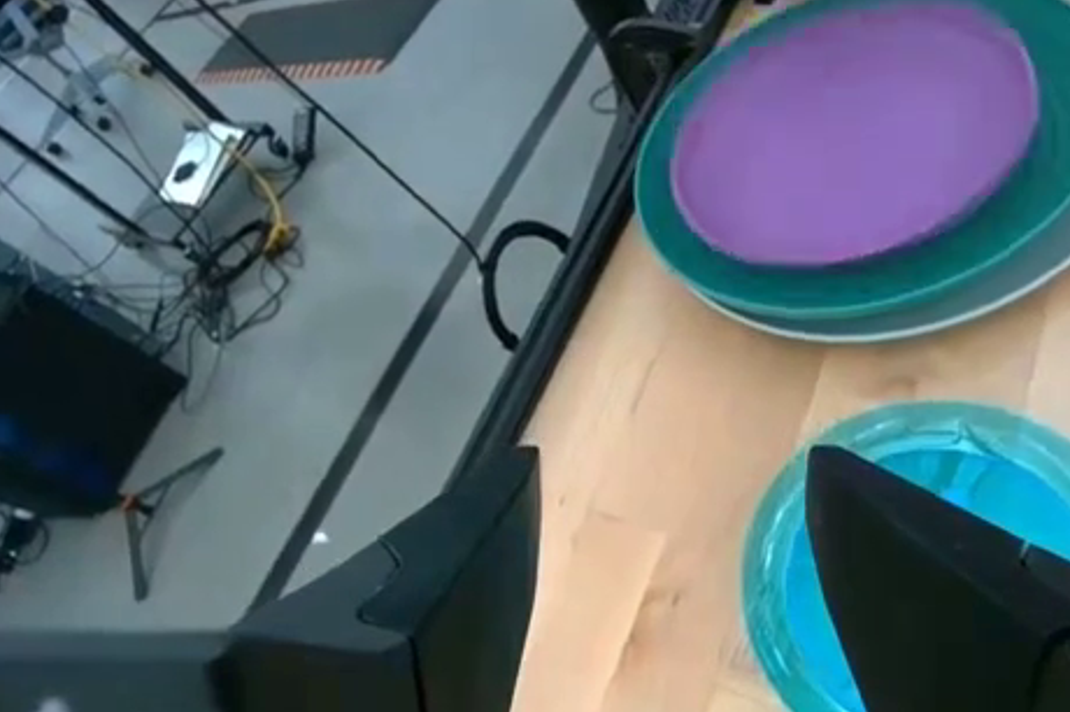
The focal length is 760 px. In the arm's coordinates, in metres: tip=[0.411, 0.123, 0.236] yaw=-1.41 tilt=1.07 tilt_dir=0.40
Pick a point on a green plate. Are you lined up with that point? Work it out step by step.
Green plate: pixel (892, 282)
Spot straight below the gripper: below the image
Error right in the image ≈ 0.052 m
Error up in the image ≈ 0.193 m
Image right, in the arm's axes = (cos(yaw), sin(yaw)) = (cos(-1.41), sin(-1.41)) = (0.160, -0.987)
Image up, in the arm's axes = (-sin(yaw), cos(yaw)) = (0.987, 0.160)
Move = error right × image right + error up × image up = 0.052 × (0.160, -0.987) + 0.193 × (0.987, 0.160) = (0.199, -0.020) m
Goal = tip + move = (0.411, 0.123) + (0.199, -0.020) = (0.610, 0.103) m
Length of the move = √(0.199² + (-0.020)²) = 0.200 m
Lined up (within 0.02 m)? 0.200 ≥ 0.02, so no
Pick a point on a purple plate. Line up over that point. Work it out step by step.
Purple plate: pixel (857, 133)
Spot straight below the gripper: below the image
Error right in the image ≈ 0.058 m
Error up in the image ≈ 0.295 m
Image right, in the arm's axes = (cos(yaw), sin(yaw)) = (cos(-1.41), sin(-1.41)) = (0.160, -0.987)
Image up, in the arm's axes = (-sin(yaw), cos(yaw)) = (0.987, 0.160)
Move = error right × image right + error up × image up = 0.058 × (0.160, -0.987) + 0.295 × (0.987, 0.160) = (0.300, -0.010) m
Goal = tip + move = (0.411, 0.123) + (0.300, -0.010) = (0.711, 0.113) m
Length of the move = √(0.300² + (-0.010)²) = 0.300 m
Lined up already (within 0.02 m)? 0.300 ≥ 0.02, so no
